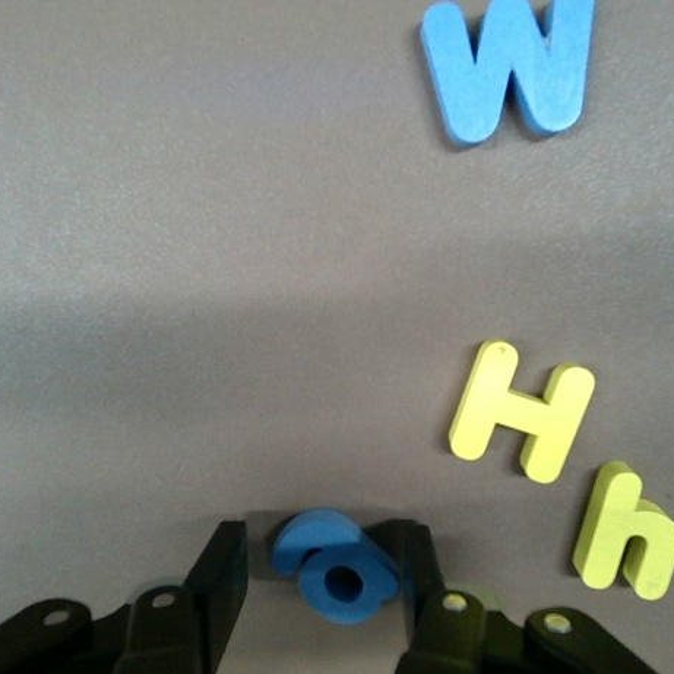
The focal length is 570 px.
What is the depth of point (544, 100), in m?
0.131
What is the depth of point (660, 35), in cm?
13.4
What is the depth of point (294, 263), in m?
0.148
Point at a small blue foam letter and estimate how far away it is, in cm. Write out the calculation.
Location: (547, 65)
Edge pixels: (432, 73), (585, 73)
Apparent size = 585 - 432 = 153 px
True size ≈ 3.5 cm
Depth = focal length × true size / apparent size = 570 × 3.5 / 153 = 13.0 cm
